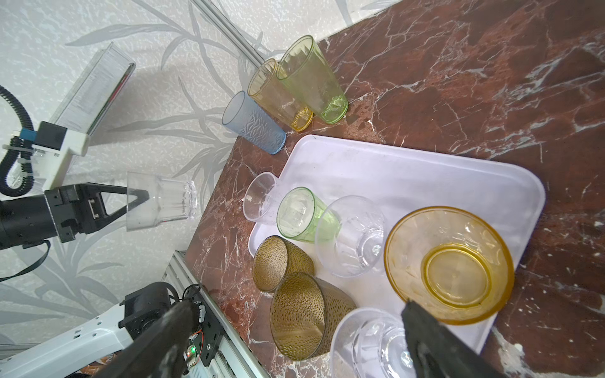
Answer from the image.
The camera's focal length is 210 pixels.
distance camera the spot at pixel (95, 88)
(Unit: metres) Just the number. 0.495
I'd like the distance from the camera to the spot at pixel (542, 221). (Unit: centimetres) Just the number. 20.3
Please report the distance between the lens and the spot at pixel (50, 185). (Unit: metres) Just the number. 0.279
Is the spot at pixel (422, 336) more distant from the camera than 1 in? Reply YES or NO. YES
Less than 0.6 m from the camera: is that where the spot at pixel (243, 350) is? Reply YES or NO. YES
